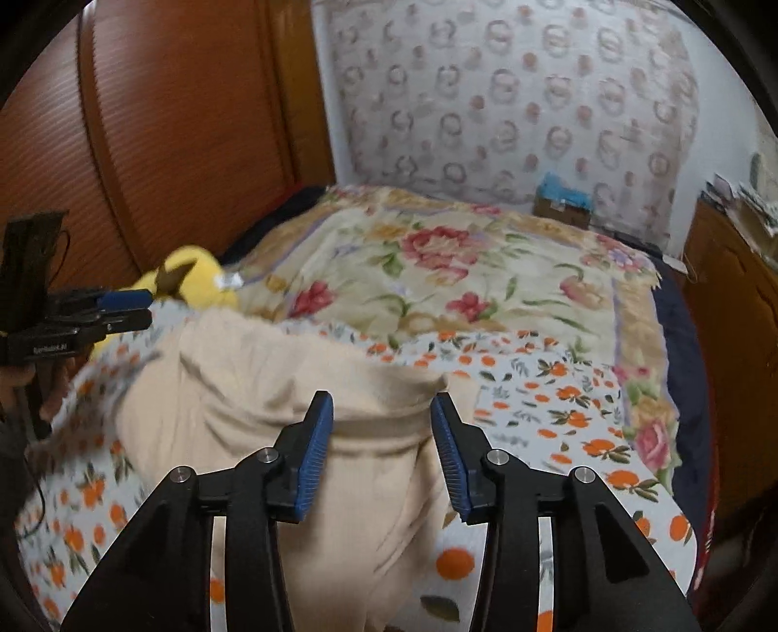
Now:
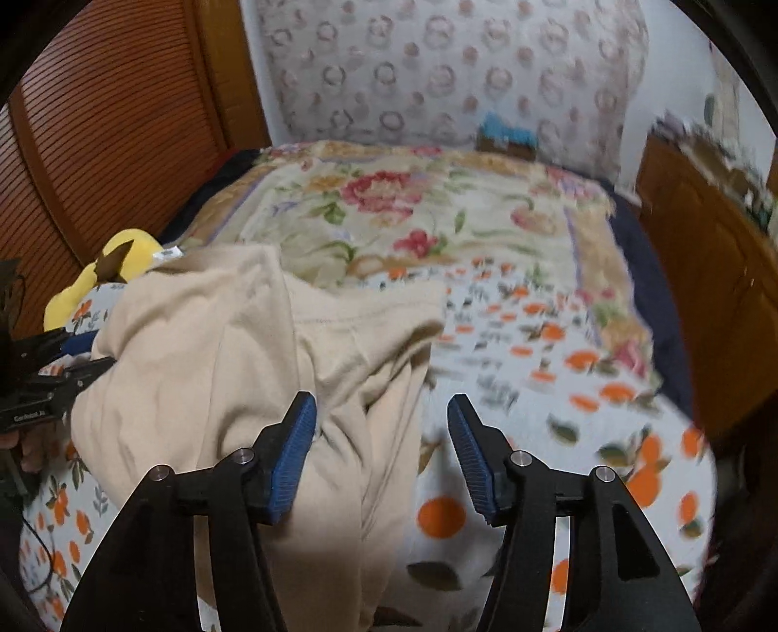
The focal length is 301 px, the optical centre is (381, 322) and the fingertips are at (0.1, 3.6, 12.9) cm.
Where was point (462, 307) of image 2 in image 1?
[502, 381]
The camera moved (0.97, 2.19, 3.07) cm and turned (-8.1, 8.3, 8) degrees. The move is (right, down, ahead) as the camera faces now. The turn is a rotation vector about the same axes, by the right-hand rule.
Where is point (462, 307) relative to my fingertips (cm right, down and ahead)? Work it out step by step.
Same point in image 1: (502, 381)
Lens distortion: too large to triangulate
Estimated depth: about 37.3 cm
Right of the camera: about 10.3 cm
Down from the camera: about -1.8 cm
From the fingertips = (right, down, depth) - fingertips = (10.3, -1.8, 37.3) - (0.1, 3.6, 12.9) = (10.2, -5.4, 24.4) cm
Between the fingers? no
